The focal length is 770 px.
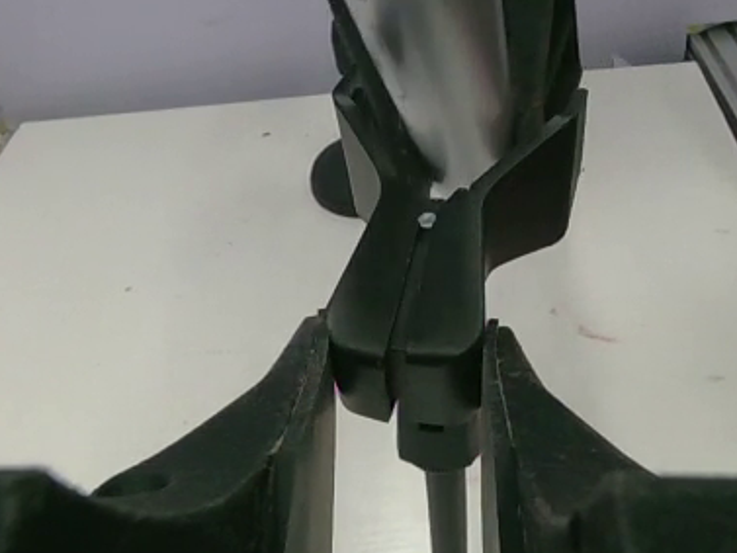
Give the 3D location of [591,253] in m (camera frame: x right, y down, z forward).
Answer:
(0.170, -0.018, 0.569)

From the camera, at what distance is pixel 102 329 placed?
0.598 metres

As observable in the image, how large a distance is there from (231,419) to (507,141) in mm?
148

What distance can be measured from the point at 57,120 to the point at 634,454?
0.683 meters

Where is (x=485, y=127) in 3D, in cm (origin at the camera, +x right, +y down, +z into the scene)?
(3.3, -4.1, 21.0)

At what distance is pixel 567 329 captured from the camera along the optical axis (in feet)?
1.712

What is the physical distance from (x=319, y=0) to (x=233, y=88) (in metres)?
0.142

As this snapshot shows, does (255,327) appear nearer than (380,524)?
No

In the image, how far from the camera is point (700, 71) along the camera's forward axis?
0.721 m

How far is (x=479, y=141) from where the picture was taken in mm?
214

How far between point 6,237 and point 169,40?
25.8cm

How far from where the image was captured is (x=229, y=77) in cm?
82.9

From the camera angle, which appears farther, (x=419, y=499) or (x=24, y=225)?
(x=24, y=225)

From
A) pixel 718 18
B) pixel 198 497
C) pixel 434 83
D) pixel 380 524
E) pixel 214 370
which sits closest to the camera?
pixel 198 497

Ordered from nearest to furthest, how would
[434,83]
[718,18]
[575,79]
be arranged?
[434,83] < [575,79] < [718,18]

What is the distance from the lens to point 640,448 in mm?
448

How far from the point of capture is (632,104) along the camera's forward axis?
27.46 inches

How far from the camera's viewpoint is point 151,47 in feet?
2.655

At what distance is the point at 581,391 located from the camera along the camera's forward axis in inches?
19.03

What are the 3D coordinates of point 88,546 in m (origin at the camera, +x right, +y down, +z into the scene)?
(-0.015, 0.015, 0.044)

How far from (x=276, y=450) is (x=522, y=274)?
0.495m

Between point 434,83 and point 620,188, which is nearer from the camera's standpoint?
point 434,83

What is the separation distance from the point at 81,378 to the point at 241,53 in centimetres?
39.7
